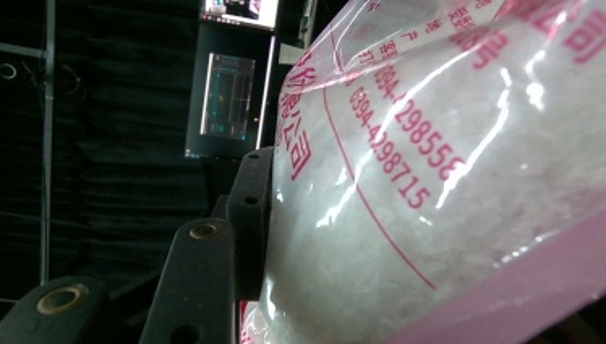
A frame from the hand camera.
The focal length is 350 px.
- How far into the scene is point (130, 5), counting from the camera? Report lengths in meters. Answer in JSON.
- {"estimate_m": 1.63}
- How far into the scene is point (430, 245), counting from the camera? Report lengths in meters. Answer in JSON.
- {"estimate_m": 0.07}
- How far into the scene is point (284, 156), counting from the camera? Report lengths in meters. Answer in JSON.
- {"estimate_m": 0.10}
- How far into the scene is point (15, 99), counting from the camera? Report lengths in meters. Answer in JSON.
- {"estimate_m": 1.69}
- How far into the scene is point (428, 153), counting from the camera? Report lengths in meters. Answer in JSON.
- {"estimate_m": 0.07}
